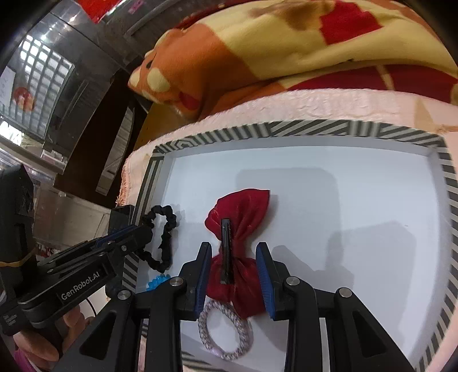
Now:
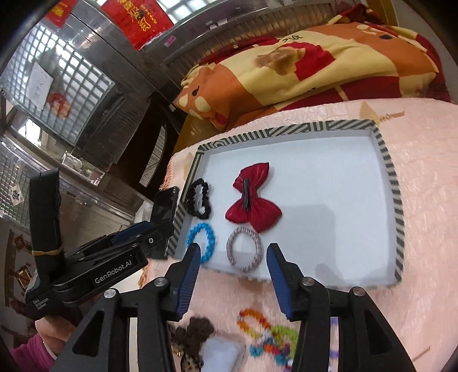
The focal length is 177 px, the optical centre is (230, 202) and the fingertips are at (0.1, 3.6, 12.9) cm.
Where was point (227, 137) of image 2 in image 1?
[195, 133]
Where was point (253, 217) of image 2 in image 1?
[237, 292]
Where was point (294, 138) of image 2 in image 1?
[320, 143]
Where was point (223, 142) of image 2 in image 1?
[190, 142]
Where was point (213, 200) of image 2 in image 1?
[176, 244]
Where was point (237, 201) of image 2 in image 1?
[211, 256]
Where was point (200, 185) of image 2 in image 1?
[159, 214]
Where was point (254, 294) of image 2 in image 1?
out of view
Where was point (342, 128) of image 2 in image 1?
[399, 139]
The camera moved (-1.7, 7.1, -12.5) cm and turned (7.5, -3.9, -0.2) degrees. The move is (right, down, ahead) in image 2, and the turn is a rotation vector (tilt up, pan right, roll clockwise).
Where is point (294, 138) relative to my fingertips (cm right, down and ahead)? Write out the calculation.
Same point in image 1: (320, 143)
Lens distortion: large, but it mostly cancels out here
With the camera's turn undone = (320, 143) rotated by (-7.5, 3.9, 0.2) degrees = (332, 166)
Shift in x = 332 − 294 = 38 px
Pixels from centre = 332 − 230 = 102 px
Depth = (focal length × move right − pixels from centre × move ahead) / shift = (177 × (-1.7) − 102 × (-12.5)) / 38 = (-300.9 − (-1275)) / 38 = 974.1 / 38 = 25.6 cm
Right of the camera ≈ 10.2 cm
Down from the camera ≈ -10.3 cm
Offset = (right, down, depth) − fingertips = (10.2, -10.3, 25.6) − (0.1, 3.6, 12.9) = (10.1, -13.9, 12.7) cm
Would the fingertips close on that exact spot? no
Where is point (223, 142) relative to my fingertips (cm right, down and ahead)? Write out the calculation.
Same point in image 1: (190, 142)
Lens distortion: small
With the camera's turn undone = (190, 142) rotated by (-7.5, 3.9, 0.2) degrees = (204, 167)
Shift in y = 167 − 142 = 25 px
Pixels from centre = 167 − 202 = -35 px
Depth = (focal length × move down − pixels from centre × move ahead) / shift = (177 × 7.1 − (-35) × (-12.5)) / 25 = (1256.7 − 437.5) / 25 = 819.2 / 25 = 32.8 cm
Right of the camera ≈ -1.5 cm
Down from the camera ≈ -11.7 cm
Offset = (right, down, depth) − fingertips = (-1.5, -11.7, 32.8) − (0.1, 3.6, 12.9) = (-1.6, -15.3, 19.9) cm
Would the fingertips close on that exact spot? no
